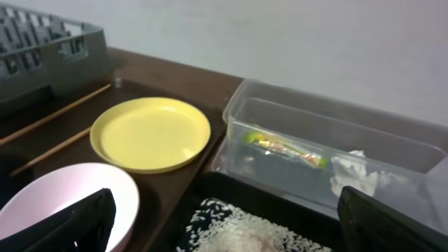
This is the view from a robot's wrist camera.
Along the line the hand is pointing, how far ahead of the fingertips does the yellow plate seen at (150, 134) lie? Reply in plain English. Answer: The gripper's remaining advance to be level with the yellow plate seen at (150, 134) is 0.269 m.
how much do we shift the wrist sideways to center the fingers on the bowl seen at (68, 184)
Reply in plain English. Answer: Centering the tool tip on the bowl seen at (68, 184) calls for a sideways translation of 0.173 m to the left.
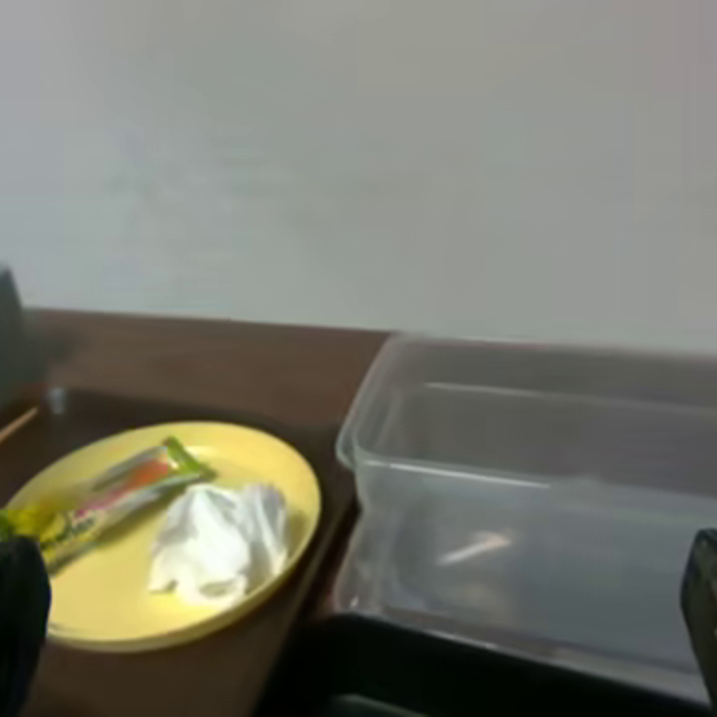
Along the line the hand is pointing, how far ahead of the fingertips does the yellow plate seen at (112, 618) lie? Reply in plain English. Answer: The gripper's remaining advance to be level with the yellow plate seen at (112, 618) is 0.169 m.
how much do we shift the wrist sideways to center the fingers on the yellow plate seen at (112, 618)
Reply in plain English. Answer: Centering the tool tip on the yellow plate seen at (112, 618) calls for a sideways translation of 0.123 m to the left.
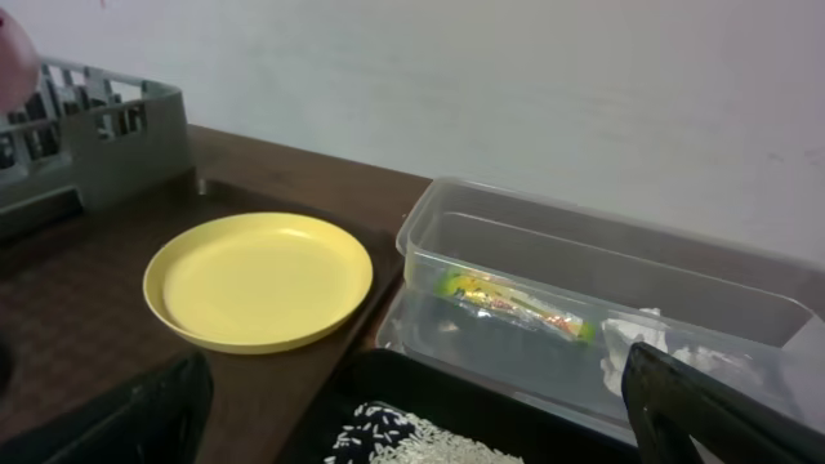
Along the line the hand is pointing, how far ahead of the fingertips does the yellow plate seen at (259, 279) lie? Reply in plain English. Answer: The gripper's remaining advance to be level with the yellow plate seen at (259, 279) is 0.250 m.
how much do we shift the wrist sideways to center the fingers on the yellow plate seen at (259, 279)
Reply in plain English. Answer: Centering the tool tip on the yellow plate seen at (259, 279) calls for a sideways translation of 0.135 m to the left.
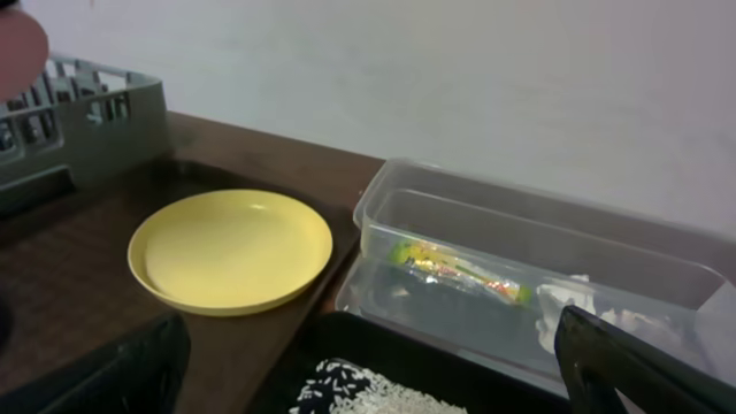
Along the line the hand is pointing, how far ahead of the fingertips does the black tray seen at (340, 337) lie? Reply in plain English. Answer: The gripper's remaining advance to be level with the black tray seen at (340, 337) is 0.145 m.
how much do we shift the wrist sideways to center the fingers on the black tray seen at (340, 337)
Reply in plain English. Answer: Centering the tool tip on the black tray seen at (340, 337) calls for a sideways translation of 0.019 m to the left.
